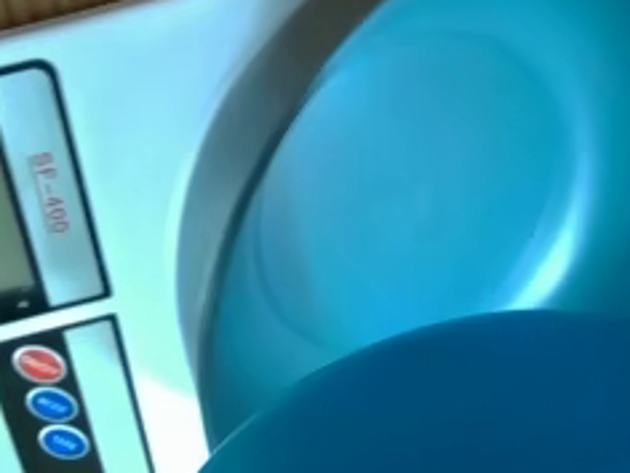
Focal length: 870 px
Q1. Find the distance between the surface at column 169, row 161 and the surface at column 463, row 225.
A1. 8.6 cm

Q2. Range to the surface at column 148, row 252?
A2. 23.2 cm

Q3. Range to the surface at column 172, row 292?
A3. 24.0 cm

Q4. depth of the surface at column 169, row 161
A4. 22.4 cm

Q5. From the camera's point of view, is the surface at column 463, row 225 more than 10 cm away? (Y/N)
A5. Y

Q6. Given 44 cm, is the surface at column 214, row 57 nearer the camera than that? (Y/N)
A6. Y

